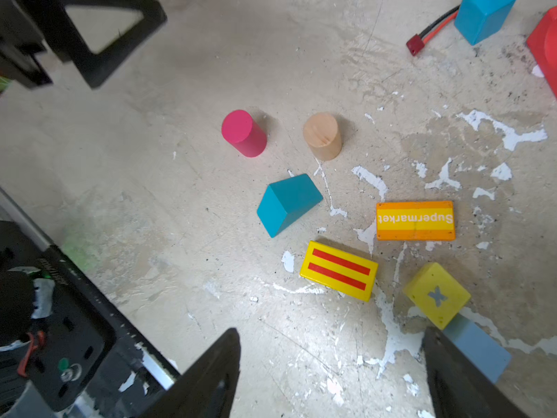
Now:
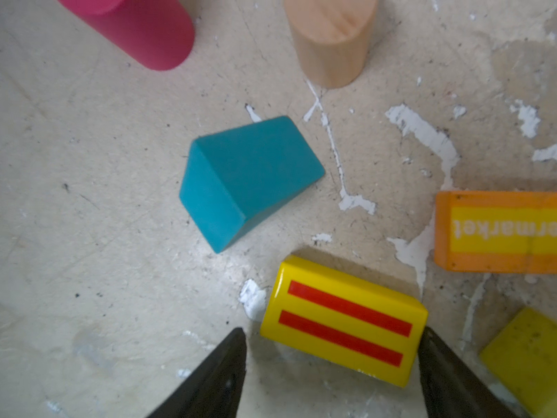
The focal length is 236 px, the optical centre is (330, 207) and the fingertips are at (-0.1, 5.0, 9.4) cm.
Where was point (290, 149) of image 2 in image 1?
[307, 187]
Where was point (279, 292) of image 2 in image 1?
[308, 253]
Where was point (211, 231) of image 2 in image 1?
[270, 226]
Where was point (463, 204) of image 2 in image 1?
[382, 208]
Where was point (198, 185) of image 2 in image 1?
[268, 203]
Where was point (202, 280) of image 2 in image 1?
[264, 251]
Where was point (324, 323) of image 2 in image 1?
[329, 269]
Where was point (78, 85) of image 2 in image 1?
[216, 165]
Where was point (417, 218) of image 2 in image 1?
[367, 218]
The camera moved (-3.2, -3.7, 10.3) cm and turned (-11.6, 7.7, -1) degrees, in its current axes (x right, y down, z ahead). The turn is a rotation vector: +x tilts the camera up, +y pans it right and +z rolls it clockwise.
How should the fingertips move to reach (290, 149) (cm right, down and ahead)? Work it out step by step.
In image 1: (307, 187)
Lens distortion: small
Without the rotation = (307, 187) rotated by (11.6, -7.7, 1) degrees = (273, 135)
Parallax in x = 273 - 290 = -17 px
Pixels from centre = 273 - 330 = -57 px
Depth = (focal length × move right - pixels from centre × move ahead) / parallax = (236 × (-3.2) - (-57) × 10.3) / (-17) = (-755.2 - (-587.1)) / (-17) = -168.1 / (-17) = 9.9 cm
Right of the camera = (x - centre x) × depth / focal length = (290 - 330) × 9.9 / 236 = -1.7 cm
Down from the camera = (y - centre y) × depth / focal length = (149 - 207) × 9.9 / 236 = -2.4 cm
From the fingertips = (right, down, depth) - fingertips = (-1.7, -2.4, 9.9) - (-0.1, 5.0, 9.4) = (-1.6, -7.4, 0.5) cm
If I closed now, would that point be between the fingertips? no
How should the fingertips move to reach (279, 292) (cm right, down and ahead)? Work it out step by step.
In image 1: (308, 253)
Lens distortion: small
Without the rotation = (308, 253) rotated by (11.6, -7.7, 1) degrees = (276, 204)
Parallax in y = 204 - 292 = -88 px
Pixels from centre = 204 - 207 = -3 px
Depth = (focal length × move down - pixels from centre × move ahead) / parallax = (236 × (-3.7) - (-3) × 10.3) / (-88) = (-873.2 - (-30.9)) / (-88) = -842.3 / (-88) = 9.6 cm
Right of the camera ≈ -2.1 cm
Down from the camera ≈ 3.2 cm
From the fingertips = (right, down, depth) - fingertips = (-2.1, 3.2, 9.6) - (-0.1, 5.0, 9.4) = (-2.0, -1.8, 0.2) cm
If I closed now, would that point be between the fingertips? maybe
